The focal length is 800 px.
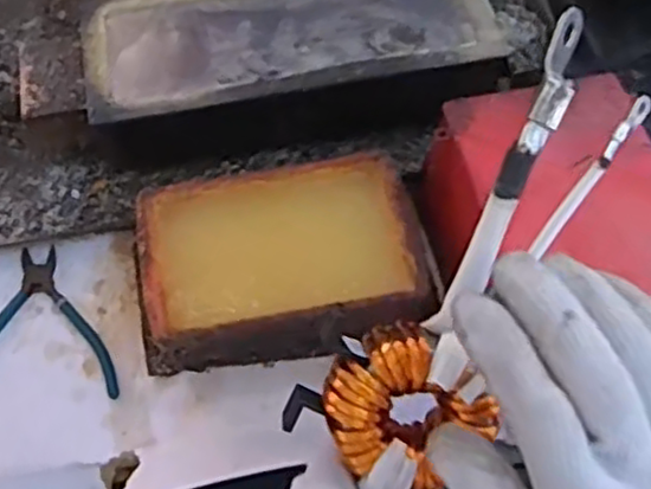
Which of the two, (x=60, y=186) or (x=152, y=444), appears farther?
(x=60, y=186)

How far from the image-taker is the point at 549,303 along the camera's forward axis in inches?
10.75

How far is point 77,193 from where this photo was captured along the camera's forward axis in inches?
26.94

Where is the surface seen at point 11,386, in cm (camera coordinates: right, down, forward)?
(-24.3, 11.0, 59.7)

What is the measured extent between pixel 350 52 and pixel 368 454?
38.7 centimetres

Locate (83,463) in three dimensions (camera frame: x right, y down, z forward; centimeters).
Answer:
(-17.8, 16.1, 56.8)

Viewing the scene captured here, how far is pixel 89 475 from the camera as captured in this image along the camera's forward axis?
1.870ft

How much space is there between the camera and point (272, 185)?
2.049 ft

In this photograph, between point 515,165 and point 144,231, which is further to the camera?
point 144,231

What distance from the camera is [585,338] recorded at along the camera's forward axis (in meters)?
0.271

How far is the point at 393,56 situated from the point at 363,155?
0.091 metres

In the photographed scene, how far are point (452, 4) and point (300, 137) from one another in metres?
0.170

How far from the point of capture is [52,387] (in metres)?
0.595

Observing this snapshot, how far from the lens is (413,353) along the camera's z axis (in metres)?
0.359

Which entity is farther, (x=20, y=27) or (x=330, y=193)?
(x=20, y=27)

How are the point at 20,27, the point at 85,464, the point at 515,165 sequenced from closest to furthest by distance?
1. the point at 515,165
2. the point at 85,464
3. the point at 20,27

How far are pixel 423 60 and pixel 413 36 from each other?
0.029 m

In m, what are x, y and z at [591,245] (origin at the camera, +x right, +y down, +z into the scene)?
(0.178, 0.002, 0.548)

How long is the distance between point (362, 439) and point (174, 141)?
376mm

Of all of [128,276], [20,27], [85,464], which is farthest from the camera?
[20,27]

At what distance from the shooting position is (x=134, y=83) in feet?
2.117

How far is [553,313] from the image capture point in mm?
272

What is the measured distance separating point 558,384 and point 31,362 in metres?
0.458
